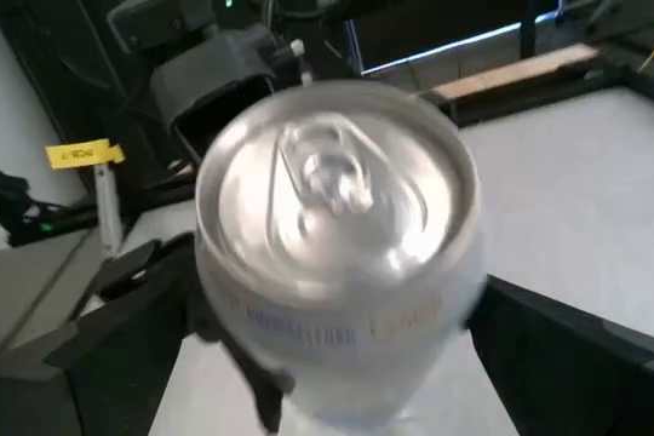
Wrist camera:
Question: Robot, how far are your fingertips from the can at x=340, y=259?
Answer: 0.035 m.

